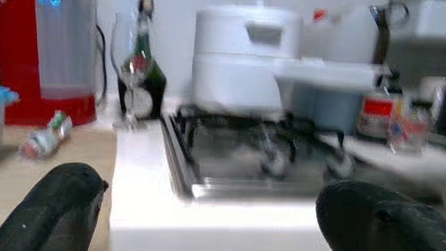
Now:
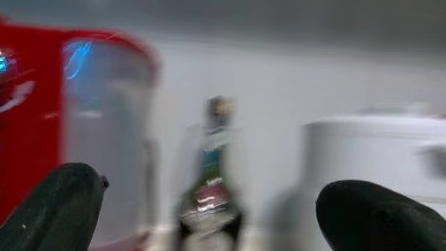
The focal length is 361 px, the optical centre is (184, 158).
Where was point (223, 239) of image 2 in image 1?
[147, 95]
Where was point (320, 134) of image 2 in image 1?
[200, 19]
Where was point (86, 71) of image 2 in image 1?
out of view
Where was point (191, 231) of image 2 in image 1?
[127, 88]
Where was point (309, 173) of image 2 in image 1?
[197, 47]
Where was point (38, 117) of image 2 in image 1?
[21, 5]
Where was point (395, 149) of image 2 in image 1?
[235, 27]
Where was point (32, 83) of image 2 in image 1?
out of view
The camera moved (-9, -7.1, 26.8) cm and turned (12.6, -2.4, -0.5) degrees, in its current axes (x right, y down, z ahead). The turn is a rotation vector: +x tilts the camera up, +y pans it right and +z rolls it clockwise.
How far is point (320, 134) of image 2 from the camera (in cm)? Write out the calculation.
Same point in image 1: (200, 19)
Lens distortion: small
With the camera's turn undone = (200, 19) rotated by (-12.6, 2.4, 0.5) degrees = (215, 104)
Parallax in x = 215 - 320 = -105 px
Pixels from centre = 215 - 184 = 31 px
Depth = (focal length · move right - pixels from centre · move ahead) / parallax = (361 · (-9) - 31 · 26.8) / (-105) = (-3249 - 830.8) / (-105) = -4079.8 / (-105) = 38.9 cm
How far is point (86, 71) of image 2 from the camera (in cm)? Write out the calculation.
Same point in image 1: out of view, so can't triangulate
Depth by eye ≈ 34.2 cm
